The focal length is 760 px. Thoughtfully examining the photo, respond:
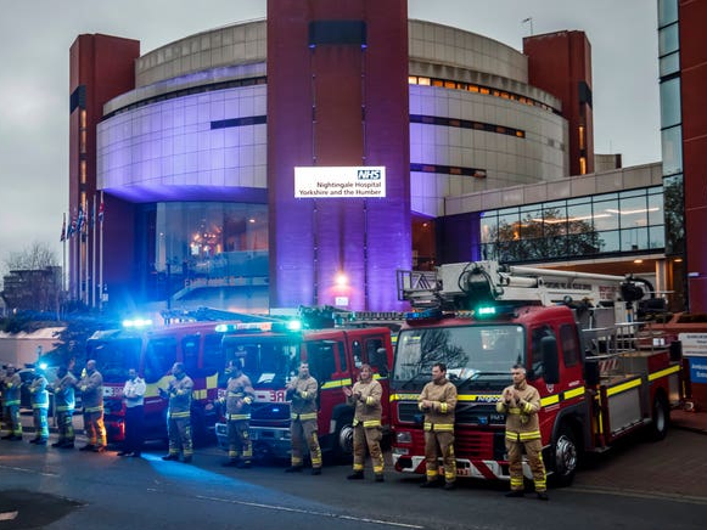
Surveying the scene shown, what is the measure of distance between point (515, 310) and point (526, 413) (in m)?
1.69

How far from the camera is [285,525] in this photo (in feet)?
28.4

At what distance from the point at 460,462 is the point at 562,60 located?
183 feet

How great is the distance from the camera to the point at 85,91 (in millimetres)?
62507

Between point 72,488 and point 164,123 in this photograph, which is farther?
point 164,123

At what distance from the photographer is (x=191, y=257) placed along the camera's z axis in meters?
56.5

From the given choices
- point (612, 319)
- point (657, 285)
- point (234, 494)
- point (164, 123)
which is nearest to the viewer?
point (234, 494)

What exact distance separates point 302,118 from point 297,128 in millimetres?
588

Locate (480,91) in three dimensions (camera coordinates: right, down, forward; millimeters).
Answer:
(8868, -12150, 52960)

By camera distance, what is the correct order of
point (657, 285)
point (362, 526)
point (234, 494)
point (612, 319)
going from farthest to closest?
point (657, 285) > point (612, 319) > point (234, 494) > point (362, 526)

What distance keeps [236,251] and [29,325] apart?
15.3m

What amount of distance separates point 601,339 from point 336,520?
6427 mm

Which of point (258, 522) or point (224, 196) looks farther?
point (224, 196)

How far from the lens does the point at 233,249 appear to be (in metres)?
54.5

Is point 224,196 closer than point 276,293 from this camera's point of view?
No

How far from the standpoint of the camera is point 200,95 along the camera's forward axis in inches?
2064

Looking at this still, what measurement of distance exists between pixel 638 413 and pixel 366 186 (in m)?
27.9

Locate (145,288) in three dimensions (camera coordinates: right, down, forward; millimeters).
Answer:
(-16354, 1864, 59672)

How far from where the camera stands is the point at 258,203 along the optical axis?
181 ft

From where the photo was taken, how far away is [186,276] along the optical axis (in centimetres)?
5557

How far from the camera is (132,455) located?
1535 centimetres

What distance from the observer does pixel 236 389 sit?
43.8 ft

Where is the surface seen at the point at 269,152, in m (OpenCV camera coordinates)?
(-4.56, -6.12, 41.18)
